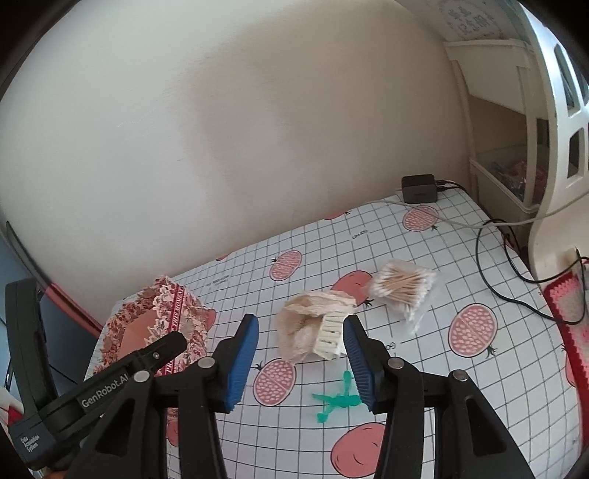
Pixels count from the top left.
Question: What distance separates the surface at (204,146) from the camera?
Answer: 16 inches

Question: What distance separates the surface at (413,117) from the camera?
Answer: 14 inches

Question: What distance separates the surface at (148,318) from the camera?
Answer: 16 inches

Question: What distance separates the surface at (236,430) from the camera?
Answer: 9 inches

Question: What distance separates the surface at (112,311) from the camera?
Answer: 29 inches

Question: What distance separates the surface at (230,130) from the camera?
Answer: 16 inches

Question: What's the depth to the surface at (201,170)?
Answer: 18 inches

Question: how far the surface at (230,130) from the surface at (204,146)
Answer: 3 inches

